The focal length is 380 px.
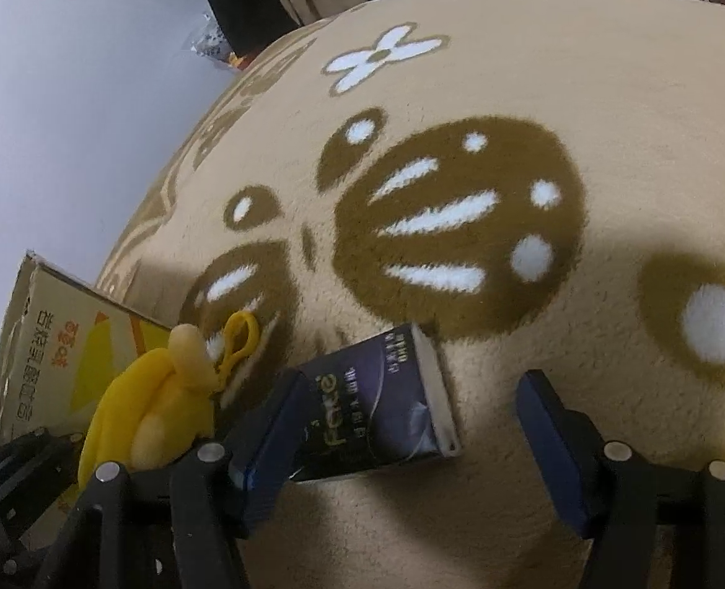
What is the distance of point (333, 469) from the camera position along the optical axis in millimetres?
126

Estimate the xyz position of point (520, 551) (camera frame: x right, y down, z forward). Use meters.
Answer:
(0.049, 0.087, 0.098)

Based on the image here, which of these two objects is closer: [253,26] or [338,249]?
[338,249]

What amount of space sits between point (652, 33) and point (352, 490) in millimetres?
297

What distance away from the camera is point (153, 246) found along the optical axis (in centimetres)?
31.3

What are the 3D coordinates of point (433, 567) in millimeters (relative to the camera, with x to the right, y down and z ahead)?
(22, 99, 110)

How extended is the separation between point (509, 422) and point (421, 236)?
8.6 cm

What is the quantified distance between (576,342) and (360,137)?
6.41 inches

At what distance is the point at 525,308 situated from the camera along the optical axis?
0.422 ft

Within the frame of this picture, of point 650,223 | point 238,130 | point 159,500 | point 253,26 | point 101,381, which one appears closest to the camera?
point 159,500

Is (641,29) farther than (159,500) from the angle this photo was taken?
Yes

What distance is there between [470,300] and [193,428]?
116 mm

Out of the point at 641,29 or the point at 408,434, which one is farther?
the point at 641,29

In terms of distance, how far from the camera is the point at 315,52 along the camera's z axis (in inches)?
12.86

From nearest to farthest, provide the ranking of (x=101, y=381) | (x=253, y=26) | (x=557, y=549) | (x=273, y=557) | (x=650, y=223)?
(x=557, y=549), (x=650, y=223), (x=273, y=557), (x=101, y=381), (x=253, y=26)

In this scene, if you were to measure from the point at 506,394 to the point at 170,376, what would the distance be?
0.399 feet

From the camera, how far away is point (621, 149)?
128 mm

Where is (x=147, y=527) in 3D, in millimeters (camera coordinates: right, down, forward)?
(-54, 56, 69)

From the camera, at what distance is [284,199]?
22.2cm

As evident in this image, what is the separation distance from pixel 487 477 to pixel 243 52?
1152 mm

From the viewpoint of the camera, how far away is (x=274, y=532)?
14.9 centimetres

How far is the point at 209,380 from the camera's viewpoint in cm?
13.5

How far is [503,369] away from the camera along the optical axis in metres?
0.126
